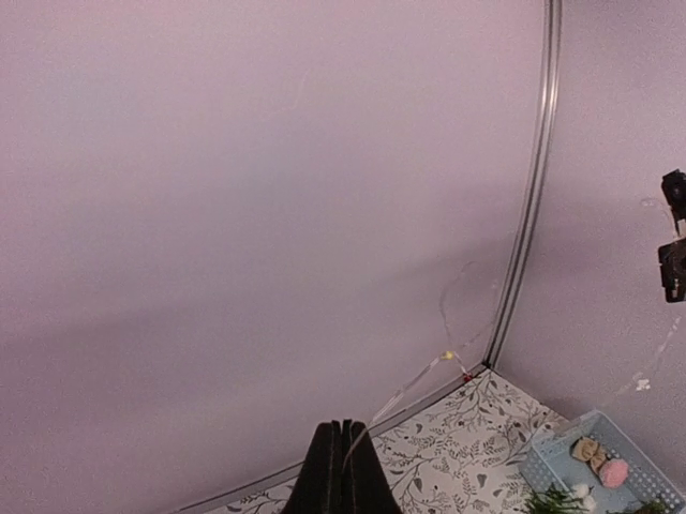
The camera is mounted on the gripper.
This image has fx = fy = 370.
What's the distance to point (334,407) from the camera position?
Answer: 0.581 meters
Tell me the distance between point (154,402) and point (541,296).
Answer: 0.779 meters
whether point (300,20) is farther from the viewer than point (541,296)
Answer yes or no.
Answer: no
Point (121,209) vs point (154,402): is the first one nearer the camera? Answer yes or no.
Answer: yes
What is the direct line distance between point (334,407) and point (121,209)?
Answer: 0.458 meters
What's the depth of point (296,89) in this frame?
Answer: 0.357 meters
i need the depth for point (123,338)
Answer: 0.336 meters
